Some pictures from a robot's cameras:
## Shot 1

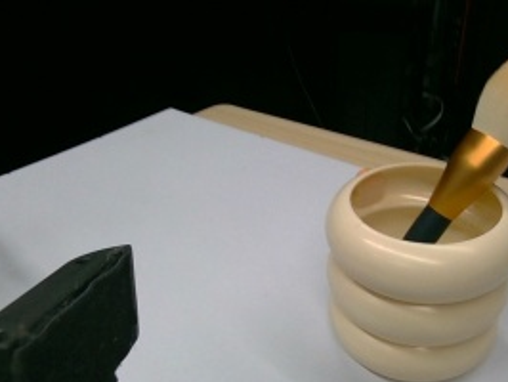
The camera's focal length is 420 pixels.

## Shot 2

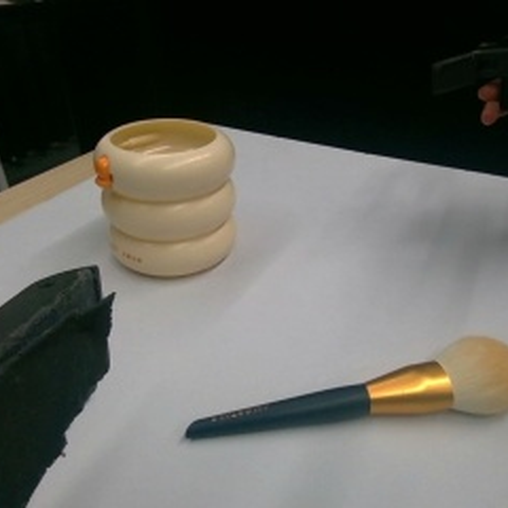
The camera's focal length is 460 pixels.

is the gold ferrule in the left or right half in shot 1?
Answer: Right.
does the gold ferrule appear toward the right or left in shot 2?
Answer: Right.
